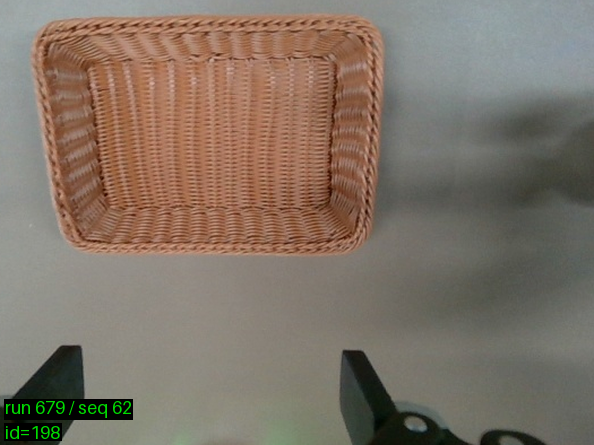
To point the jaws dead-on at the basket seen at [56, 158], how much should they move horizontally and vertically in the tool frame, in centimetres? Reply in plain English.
About 18.6 centimeters left and 8.8 centimeters up.

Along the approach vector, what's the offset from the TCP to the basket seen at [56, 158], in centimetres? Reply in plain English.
Approximately 30.8 centimeters.

